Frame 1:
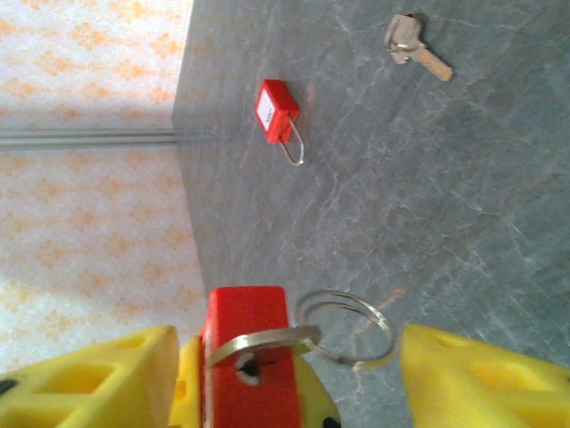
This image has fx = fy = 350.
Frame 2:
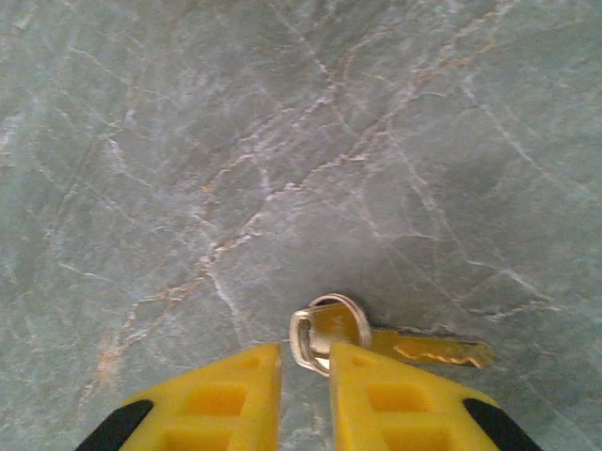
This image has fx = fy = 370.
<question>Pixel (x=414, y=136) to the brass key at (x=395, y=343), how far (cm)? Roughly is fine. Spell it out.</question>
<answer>six centimetres</answer>
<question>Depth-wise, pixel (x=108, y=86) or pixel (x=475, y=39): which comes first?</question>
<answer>pixel (x=475, y=39)</answer>
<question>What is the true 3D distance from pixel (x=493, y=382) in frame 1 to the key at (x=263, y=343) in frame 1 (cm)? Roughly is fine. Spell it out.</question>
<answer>five centimetres</answer>
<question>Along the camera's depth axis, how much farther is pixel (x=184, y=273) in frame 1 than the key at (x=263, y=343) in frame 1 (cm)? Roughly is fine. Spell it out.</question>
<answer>seventy-two centimetres</answer>
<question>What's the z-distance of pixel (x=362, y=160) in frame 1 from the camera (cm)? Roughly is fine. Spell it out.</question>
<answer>twenty-four centimetres</answer>
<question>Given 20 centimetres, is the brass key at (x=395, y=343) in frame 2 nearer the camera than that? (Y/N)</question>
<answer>Y</answer>
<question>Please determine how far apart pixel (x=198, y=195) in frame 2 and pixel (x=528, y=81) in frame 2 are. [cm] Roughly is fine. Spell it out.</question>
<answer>ten centimetres</answer>
